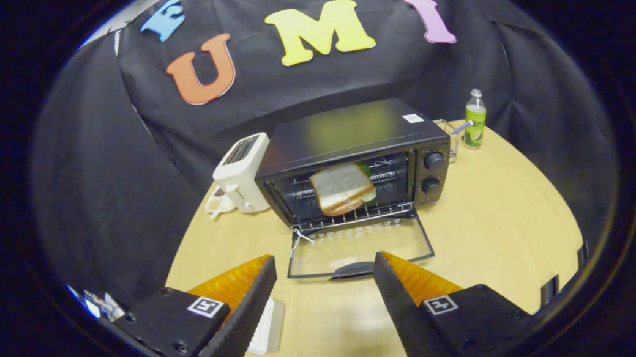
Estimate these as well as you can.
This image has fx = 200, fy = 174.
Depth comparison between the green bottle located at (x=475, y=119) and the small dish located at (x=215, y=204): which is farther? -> The small dish.
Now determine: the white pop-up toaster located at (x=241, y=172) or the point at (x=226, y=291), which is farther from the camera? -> The white pop-up toaster located at (x=241, y=172).
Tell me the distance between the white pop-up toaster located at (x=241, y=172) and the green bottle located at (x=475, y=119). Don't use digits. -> Sixty-two centimetres.
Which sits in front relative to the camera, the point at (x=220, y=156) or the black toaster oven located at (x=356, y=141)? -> The black toaster oven located at (x=356, y=141).
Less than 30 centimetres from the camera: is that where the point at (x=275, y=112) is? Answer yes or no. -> No.
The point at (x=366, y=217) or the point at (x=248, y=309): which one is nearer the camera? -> The point at (x=248, y=309).
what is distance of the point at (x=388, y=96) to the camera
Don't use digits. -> Sixty-three centimetres.
